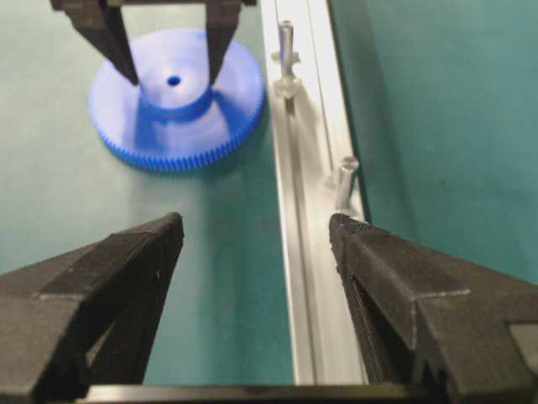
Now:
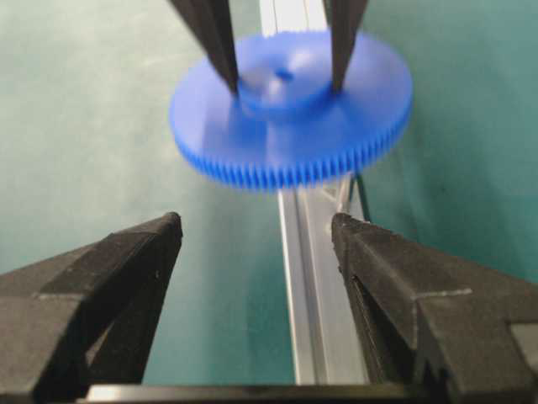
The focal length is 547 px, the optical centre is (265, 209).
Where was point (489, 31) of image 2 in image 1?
[492, 17]
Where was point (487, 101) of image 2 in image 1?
[488, 91]
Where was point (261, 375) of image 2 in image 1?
[260, 375]
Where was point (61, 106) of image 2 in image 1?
[55, 98]
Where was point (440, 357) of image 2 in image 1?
on the gripper
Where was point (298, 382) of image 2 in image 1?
[297, 382]
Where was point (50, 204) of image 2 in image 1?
[46, 201]
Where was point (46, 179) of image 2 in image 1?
[42, 175]
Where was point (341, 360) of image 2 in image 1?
[340, 360]
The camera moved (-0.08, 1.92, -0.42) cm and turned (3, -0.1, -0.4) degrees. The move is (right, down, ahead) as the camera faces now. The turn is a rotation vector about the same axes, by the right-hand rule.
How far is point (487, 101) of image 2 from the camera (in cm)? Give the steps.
In image 1: (488, 91)
Lens distortion: small
With the camera's turn undone = (488, 91) rotated by (-3, 0.1, 0.4) degrees = (488, 122)
Shift in y = 122 - 101 = 21 px
Pixels from centre = 122 - 209 = -87 px
Depth = (focal length * move down - pixels from centre * move ahead) / shift = (547 * 1.92 - (-87) * (-0.42)) / 21 = (1050.24 - 36.54) / 21 = 1013.7 / 21 = 48.3 cm
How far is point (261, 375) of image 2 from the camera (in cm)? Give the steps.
In image 1: (260, 375)
Lens distortion: small
With the camera's turn undone = (260, 375) rotated by (-3, 0.1, 0.4) degrees = (260, 407)
Shift in y = 407 - 375 = 32 px
Pixels from centre = 407 - 209 = 198 px
Depth = (focal length * move down - pixels from centre * move ahead) / shift = (547 * 1.92 - 198 * (-0.42)) / 32 = (1050.24 - (-83.16)) / 32 = 1133.4 / 32 = 35.4 cm
